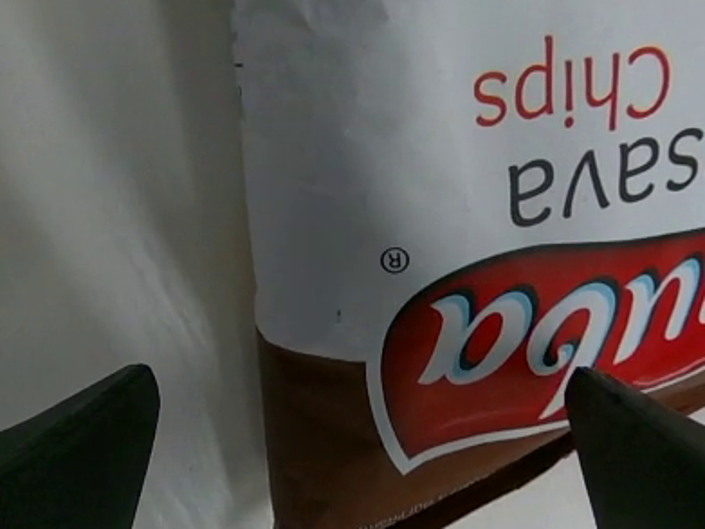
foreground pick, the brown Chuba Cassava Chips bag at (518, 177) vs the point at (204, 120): The brown Chuba Cassava Chips bag at (518, 177).
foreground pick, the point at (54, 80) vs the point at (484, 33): The point at (484, 33).
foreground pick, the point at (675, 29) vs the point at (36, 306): The point at (675, 29).
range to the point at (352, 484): 0.158 m.
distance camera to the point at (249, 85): 0.143 m.
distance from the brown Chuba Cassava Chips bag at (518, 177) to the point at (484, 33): 0.027 m.
